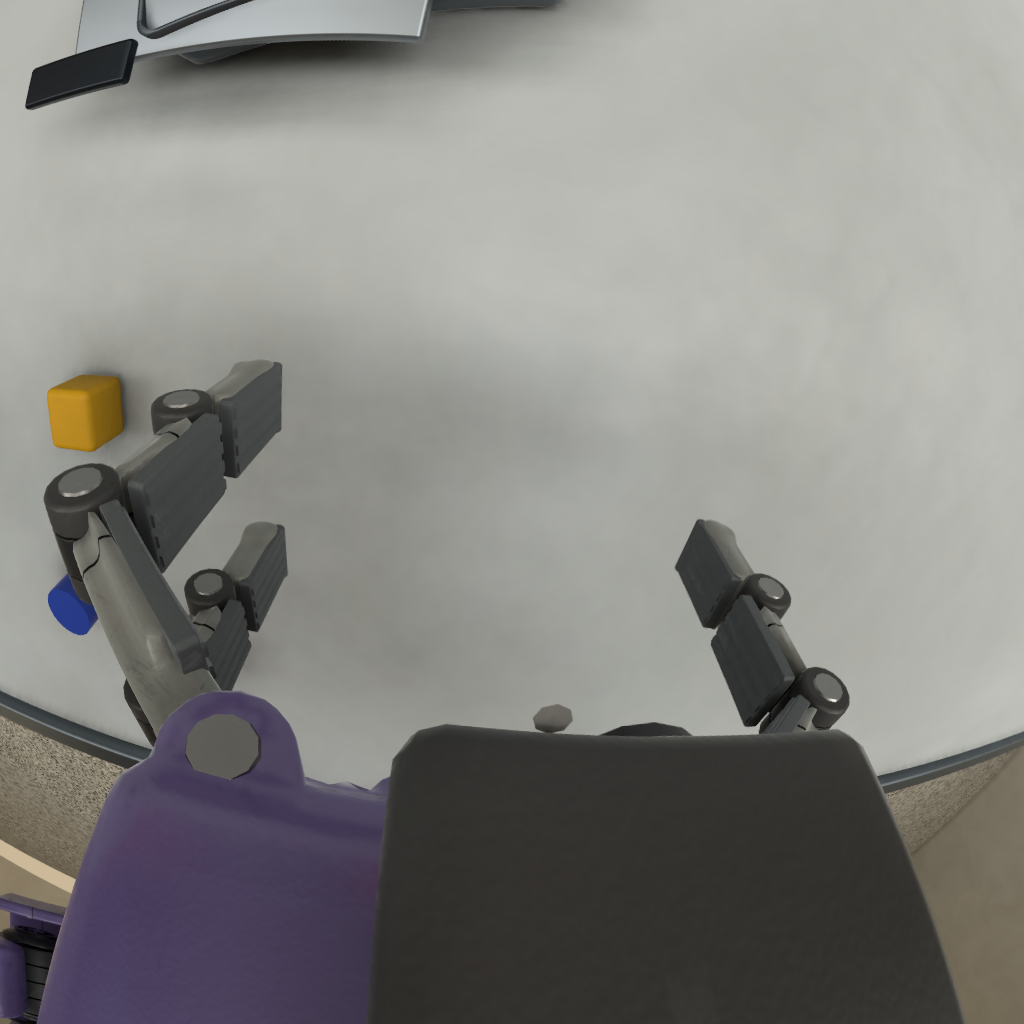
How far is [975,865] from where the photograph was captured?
2551 mm

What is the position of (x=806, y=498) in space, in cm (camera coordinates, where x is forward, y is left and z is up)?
(26.3, -16.9, 0.8)

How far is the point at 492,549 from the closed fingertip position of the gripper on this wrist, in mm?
113

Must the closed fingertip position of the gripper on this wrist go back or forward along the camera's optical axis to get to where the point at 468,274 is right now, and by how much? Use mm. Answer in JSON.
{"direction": "forward", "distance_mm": 47}

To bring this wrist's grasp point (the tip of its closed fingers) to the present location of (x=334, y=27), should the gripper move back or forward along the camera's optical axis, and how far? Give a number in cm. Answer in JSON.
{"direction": "back", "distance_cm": 4.0}

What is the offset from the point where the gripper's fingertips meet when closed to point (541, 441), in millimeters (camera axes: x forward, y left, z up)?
(85, -20, 33)

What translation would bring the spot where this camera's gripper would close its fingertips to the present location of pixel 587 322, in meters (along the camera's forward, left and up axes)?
(0.060, -0.039, 0.083)

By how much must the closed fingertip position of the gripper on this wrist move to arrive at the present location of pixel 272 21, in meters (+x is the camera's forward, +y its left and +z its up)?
(-0.046, 0.078, 0.173)

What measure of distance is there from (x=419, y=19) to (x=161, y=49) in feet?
0.337

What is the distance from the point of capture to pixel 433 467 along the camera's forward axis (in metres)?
0.242

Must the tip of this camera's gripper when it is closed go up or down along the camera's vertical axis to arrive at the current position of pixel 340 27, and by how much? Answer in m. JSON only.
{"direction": "up", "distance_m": 0.166}

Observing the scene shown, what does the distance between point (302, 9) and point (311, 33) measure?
0.038ft

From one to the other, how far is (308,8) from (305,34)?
1.1 cm

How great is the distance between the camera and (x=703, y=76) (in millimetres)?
160

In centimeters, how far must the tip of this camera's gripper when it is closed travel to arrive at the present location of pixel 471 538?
10.9

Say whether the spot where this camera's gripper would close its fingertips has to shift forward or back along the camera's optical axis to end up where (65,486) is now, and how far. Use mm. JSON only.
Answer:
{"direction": "back", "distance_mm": 92}

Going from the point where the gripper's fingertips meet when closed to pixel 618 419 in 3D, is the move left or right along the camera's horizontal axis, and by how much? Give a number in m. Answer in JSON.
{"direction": "right", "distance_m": 0.056}

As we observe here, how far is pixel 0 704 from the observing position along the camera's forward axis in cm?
30.7

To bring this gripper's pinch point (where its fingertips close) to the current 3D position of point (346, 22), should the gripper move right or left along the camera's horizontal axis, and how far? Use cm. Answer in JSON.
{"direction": "left", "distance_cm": 5.1}

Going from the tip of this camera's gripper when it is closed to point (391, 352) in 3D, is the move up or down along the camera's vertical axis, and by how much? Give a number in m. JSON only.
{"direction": "up", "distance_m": 0.070}
